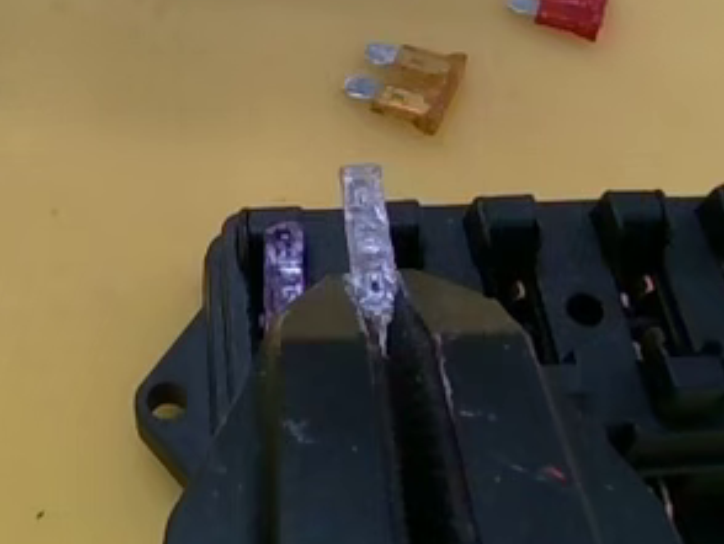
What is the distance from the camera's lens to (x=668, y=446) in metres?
0.116

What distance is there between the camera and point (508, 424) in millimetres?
70

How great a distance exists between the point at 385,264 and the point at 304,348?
29 millimetres

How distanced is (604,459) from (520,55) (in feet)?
0.384

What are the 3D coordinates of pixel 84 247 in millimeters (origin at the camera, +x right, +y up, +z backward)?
(-42, 4, -141)

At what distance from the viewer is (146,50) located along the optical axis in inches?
6.43

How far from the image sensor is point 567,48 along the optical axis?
17.7 cm

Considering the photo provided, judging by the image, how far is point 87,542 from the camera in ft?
0.390

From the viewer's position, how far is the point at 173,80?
0.161 metres

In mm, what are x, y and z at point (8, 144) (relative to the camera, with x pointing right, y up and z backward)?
(-57, 20, -149)

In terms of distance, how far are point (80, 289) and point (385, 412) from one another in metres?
0.079

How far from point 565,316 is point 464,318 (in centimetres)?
3.9

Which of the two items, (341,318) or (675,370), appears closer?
(341,318)

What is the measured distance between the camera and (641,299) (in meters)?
0.129

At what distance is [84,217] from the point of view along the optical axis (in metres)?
0.143

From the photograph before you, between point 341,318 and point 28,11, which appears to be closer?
point 341,318

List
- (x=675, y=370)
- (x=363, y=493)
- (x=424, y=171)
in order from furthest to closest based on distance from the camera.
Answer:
(x=424, y=171) → (x=675, y=370) → (x=363, y=493)
